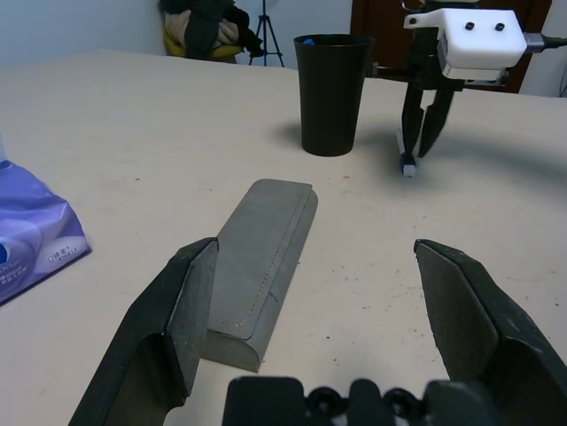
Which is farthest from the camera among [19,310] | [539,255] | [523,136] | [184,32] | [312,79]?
[184,32]

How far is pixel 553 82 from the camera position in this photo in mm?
1764

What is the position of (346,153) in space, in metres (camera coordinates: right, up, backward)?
(0.070, 0.070, -0.396)

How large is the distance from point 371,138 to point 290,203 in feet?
0.72

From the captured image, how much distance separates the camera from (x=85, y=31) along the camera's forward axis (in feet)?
4.42

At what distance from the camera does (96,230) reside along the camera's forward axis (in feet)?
0.93

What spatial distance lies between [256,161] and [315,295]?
201 millimetres

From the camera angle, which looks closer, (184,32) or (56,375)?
(56,375)

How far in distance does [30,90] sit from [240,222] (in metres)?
0.67

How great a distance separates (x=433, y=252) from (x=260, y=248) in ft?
0.43

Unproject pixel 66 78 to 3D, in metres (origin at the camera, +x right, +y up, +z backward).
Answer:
(-0.474, 0.297, -0.743)

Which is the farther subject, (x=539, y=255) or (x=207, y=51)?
(x=207, y=51)

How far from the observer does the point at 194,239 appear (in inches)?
10.64

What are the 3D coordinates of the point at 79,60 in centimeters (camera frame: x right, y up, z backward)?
(-54.6, 41.0, -91.0)

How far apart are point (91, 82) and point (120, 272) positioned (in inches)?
24.80

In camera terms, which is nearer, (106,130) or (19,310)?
(19,310)

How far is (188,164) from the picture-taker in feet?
1.25

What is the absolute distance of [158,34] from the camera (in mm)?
1661

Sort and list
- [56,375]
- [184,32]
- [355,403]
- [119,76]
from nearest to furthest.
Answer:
[355,403], [56,375], [119,76], [184,32]

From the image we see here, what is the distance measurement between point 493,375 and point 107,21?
1.76 metres

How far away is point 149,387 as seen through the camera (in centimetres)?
7.5

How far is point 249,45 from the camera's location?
66.56 inches

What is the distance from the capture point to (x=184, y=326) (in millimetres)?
88
